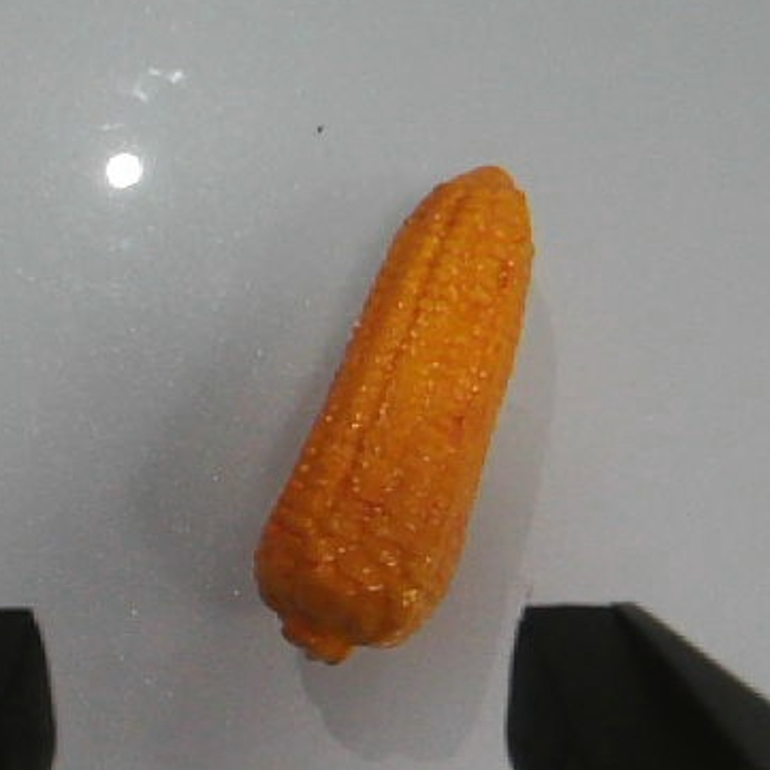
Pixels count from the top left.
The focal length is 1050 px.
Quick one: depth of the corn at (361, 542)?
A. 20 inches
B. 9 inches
B
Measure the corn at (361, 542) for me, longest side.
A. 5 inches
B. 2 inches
A
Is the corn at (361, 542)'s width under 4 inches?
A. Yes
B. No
A
